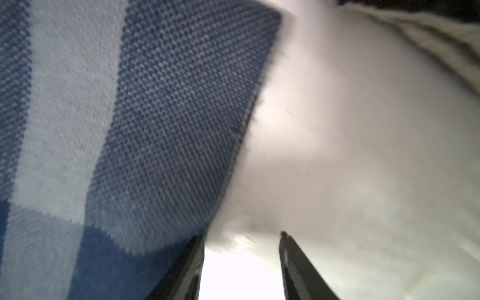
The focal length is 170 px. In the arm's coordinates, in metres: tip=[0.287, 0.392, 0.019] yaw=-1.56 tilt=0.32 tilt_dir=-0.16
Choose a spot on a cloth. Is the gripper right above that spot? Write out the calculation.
Cloth: pixel (130, 81)
Where the gripper would land: (240, 236)
Offset right in the picture ≈ -0.047 m
Offset up in the picture ≈ 0.080 m
Picture right, in the arm's axes = (cos(yaw), sin(yaw)) = (cos(-1.56), sin(-1.56)) = (0.011, -1.000)
Picture up, in the arm's axes = (-sin(yaw), cos(yaw)) = (1.000, 0.011)
Move = offset right × picture right + offset up × picture up = -0.047 × (0.011, -1.000) + 0.080 × (1.000, 0.011) = (0.079, 0.048) m
Target = tip + move = (0.287, 0.392) + (0.079, 0.048) = (0.366, 0.440) m
Distance to move = √(0.079² + 0.048²) = 0.092 m
Lined up (within 0.02 m)? 0.092 ≥ 0.02, so no
